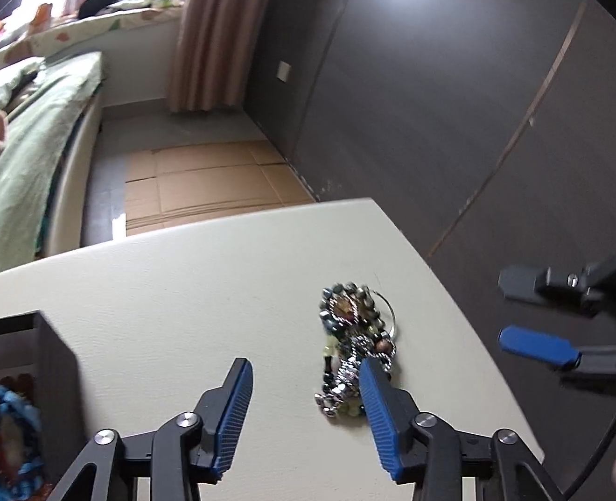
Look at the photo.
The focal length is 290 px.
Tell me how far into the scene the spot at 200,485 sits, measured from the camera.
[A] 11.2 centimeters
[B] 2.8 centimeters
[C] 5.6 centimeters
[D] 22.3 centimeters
[A] 11.2 centimeters
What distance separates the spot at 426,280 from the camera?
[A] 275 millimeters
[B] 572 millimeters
[A] 275 millimeters
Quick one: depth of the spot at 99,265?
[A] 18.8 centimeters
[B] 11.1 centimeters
[A] 18.8 centimeters
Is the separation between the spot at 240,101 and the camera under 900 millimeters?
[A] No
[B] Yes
[A] No
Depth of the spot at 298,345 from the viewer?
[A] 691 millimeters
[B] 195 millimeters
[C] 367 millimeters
[B] 195 millimeters
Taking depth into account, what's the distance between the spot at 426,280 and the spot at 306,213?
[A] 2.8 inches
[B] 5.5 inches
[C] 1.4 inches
[B] 5.5 inches
